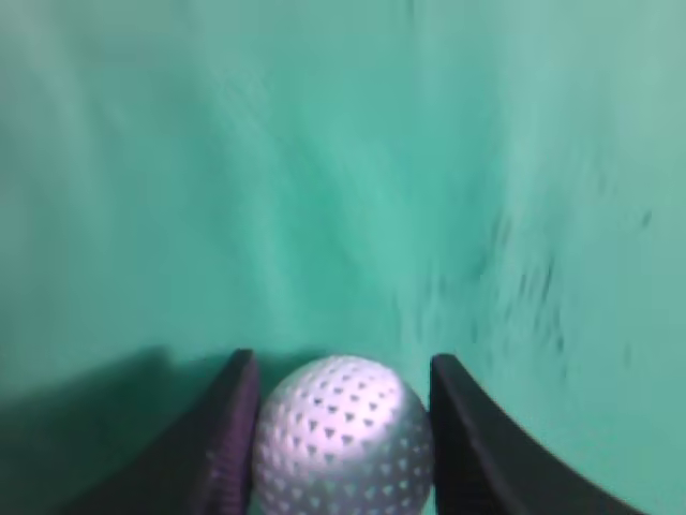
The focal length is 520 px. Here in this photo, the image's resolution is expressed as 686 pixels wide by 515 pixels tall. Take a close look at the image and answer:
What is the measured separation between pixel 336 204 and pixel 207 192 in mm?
39

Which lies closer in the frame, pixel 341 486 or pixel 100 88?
pixel 341 486

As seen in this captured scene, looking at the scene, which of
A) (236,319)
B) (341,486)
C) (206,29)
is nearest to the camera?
(341,486)

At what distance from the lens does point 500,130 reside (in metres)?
0.158

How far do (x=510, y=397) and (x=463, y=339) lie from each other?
0.088ft

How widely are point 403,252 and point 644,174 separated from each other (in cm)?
7.7

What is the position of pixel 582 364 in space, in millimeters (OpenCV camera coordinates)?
(79, 42, 176)

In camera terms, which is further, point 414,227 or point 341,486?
point 414,227

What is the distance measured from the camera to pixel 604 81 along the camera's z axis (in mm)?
155

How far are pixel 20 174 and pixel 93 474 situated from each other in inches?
4.03

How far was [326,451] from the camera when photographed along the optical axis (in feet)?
0.324

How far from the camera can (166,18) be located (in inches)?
5.83

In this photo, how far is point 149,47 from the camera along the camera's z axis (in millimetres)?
150

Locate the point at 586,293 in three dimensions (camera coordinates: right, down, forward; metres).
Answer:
(0.078, 0.018, 0.171)

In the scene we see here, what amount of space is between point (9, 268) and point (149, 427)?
67mm

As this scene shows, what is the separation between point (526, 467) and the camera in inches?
2.93

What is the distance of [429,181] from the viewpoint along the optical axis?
0.161 metres

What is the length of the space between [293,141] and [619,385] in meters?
0.135

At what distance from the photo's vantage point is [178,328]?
170 millimetres

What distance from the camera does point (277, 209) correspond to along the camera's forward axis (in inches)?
6.37

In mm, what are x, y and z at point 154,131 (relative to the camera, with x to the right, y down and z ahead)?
(-56, -31, 155)

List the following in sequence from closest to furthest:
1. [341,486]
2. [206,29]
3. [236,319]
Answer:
[341,486] < [206,29] < [236,319]
